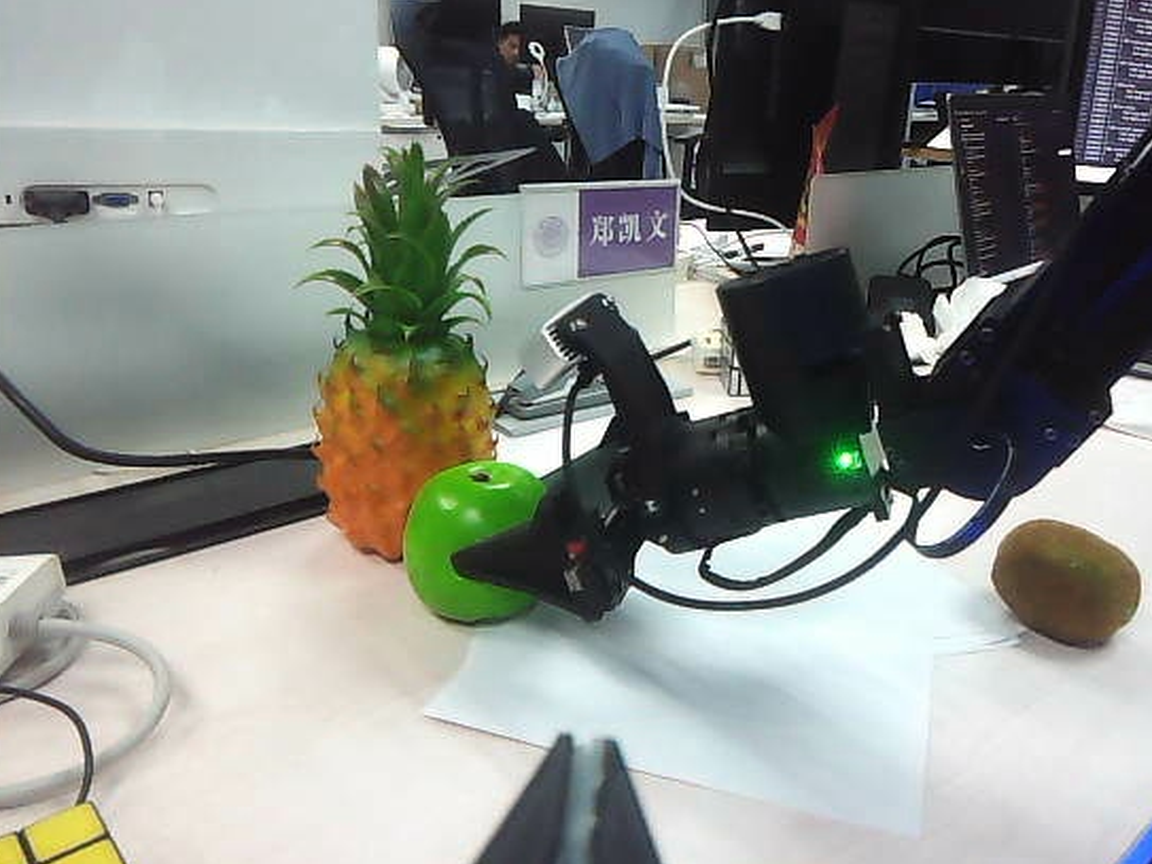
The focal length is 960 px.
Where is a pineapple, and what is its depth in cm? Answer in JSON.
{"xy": [404, 412], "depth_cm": 50.7}
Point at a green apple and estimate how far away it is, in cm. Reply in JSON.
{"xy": [472, 502], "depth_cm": 47.1}
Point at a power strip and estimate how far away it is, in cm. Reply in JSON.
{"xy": [22, 586], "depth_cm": 42.1}
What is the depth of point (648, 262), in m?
0.92
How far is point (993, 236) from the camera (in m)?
1.03
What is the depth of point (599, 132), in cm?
357.7
